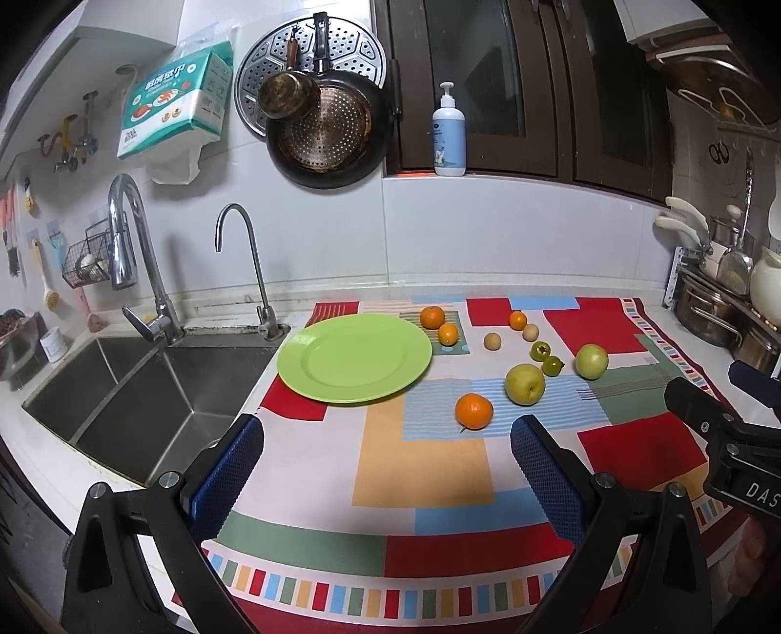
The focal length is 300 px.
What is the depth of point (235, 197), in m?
0.505
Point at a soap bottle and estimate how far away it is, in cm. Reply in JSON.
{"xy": [448, 122], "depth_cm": 42.7}
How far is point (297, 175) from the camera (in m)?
0.464
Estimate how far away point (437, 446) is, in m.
0.287
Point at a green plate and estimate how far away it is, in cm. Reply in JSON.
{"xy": [351, 357], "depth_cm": 43.4}
